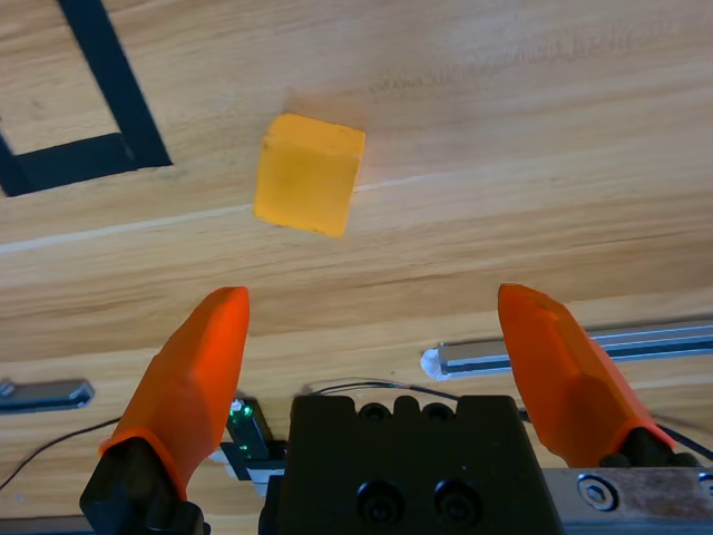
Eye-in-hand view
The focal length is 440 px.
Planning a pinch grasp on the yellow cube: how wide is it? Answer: 1.6 in
